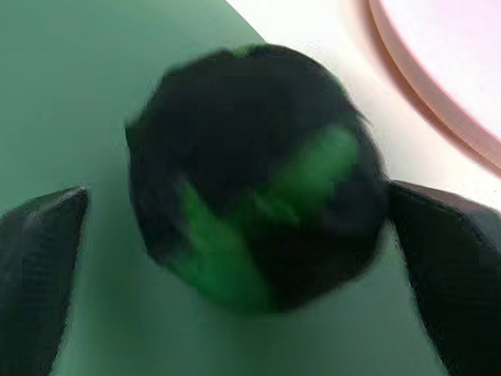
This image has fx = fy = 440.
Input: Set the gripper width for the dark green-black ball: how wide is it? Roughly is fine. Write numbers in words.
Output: Five centimetres
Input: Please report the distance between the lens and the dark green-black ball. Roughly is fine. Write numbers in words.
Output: Eight centimetres
